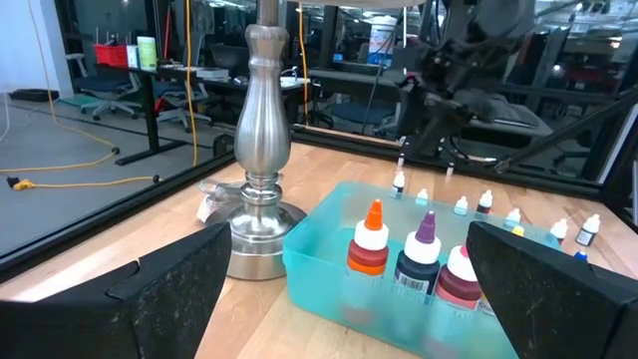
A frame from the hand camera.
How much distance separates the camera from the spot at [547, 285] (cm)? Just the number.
7.2
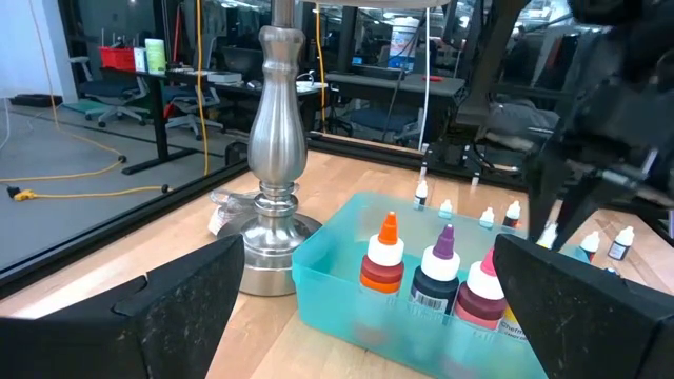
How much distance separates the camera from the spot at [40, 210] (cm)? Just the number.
190.2
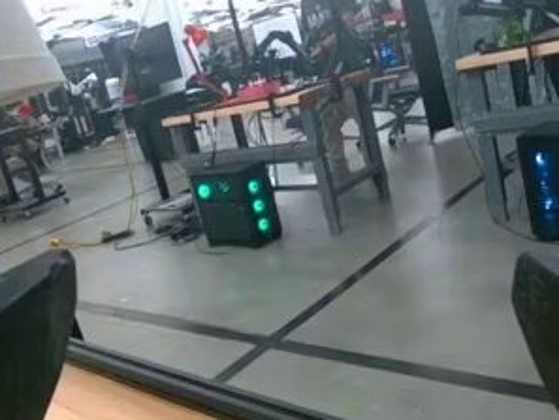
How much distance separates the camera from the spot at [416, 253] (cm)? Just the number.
309.7
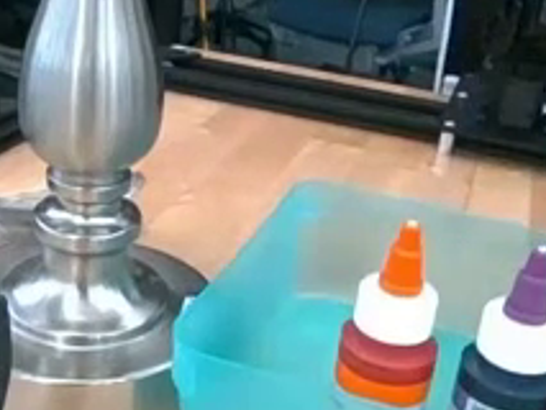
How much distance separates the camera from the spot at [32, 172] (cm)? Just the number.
59.1
